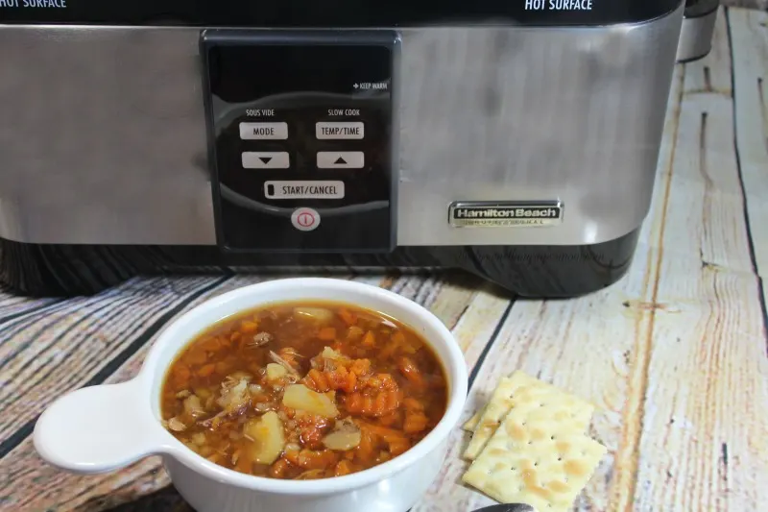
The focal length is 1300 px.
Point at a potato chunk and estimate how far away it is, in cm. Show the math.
Position in the image: (309, 401)
Edge pixels: (285, 392), (338, 411)
Apparent span = sqrt((338 - 285)^2 + (411 - 392)^2) = 56 px
Real span ≈ 2.5 cm
Distance = focal length * real span / apparent span = 1300 * 2.5 / 56 = 58.0 cm
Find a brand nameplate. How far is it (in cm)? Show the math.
Position in the image: (505, 214)
Edge pixels: (448, 215), (562, 213)
Apparent span = sqrt((562 - 448)^2 + (215 - 213)^2) = 114 px
Real span ≈ 5.9 cm
Distance = focal length * real span / apparent span = 1300 * 5.9 / 114 = 67.3 cm
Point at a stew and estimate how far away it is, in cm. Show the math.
Position in the image: (303, 391)
Edge pixels: (161, 399), (445, 383)
Apparent span = sqrt((445 - 161)^2 + (399 - 383)^2) = 284 px
Real span ≈ 12.6 cm
Distance = focal length * real span / apparent span = 1300 * 12.6 / 284 = 57.7 cm
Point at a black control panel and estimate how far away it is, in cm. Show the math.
Position in the image: (301, 139)
Edge pixels: (290, 32), (315, 251)
Apparent span = sqrt((315 - 290)^2 + (251 - 32)^2) = 220 px
Real span ≈ 11.1 cm
Distance = focal length * real span / apparent span = 1300 * 11.1 / 220 = 65.6 cm
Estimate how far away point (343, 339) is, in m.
0.61
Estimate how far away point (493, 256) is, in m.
0.70
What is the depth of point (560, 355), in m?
0.67
